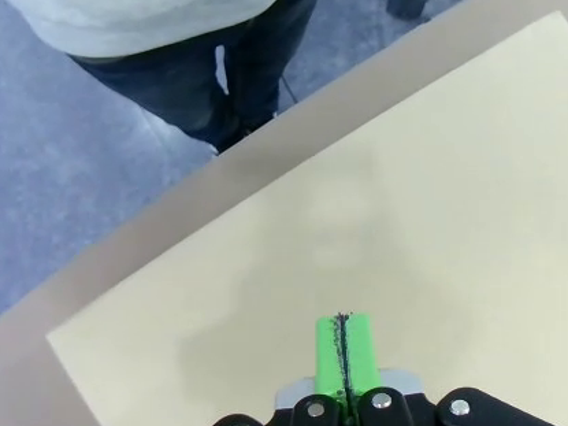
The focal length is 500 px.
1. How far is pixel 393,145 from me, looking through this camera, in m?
The camera is 0.235 m from pixel 393,145.
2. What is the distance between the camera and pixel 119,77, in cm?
Its depth is about 50.8 cm.
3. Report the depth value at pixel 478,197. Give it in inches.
The camera is 9.2 in from pixel 478,197.
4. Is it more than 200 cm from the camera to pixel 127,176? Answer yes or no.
no
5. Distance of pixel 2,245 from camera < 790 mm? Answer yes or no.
no
